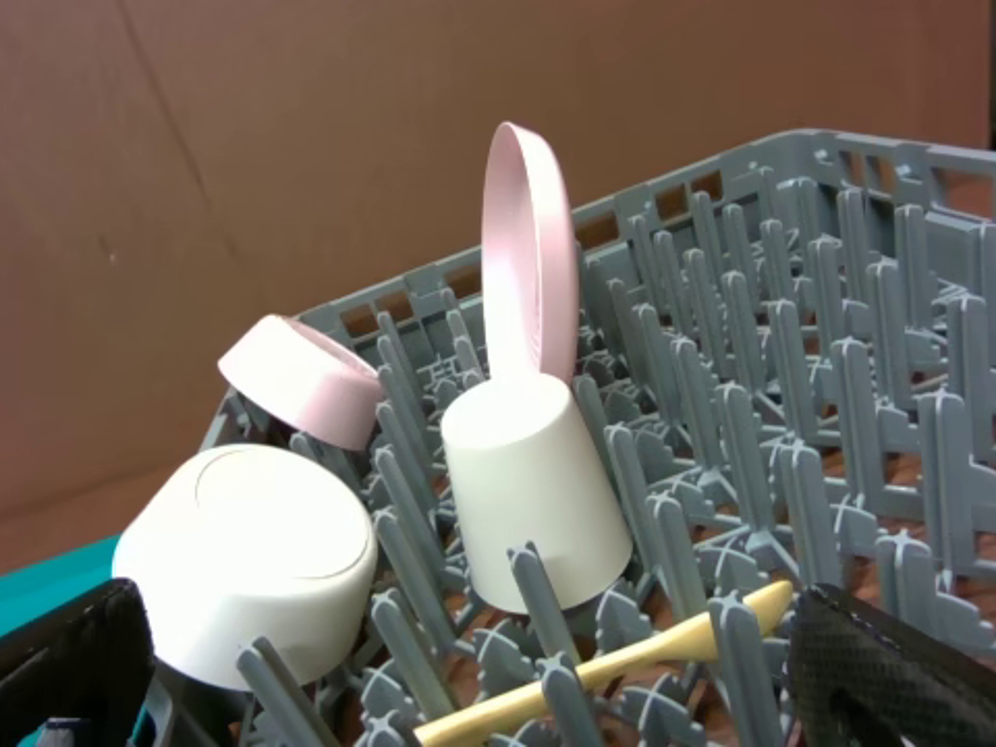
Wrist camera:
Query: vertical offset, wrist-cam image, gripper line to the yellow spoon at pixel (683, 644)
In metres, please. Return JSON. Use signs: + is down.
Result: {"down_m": 0.12}
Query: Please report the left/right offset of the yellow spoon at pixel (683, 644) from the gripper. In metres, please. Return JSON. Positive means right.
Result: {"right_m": 0.08}
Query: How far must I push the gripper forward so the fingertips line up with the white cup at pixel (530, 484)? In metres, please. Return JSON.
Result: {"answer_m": 0.15}
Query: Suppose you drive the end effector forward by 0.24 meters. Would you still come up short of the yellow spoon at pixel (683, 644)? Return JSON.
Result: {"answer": false}
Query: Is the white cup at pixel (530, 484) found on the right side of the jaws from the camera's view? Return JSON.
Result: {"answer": true}
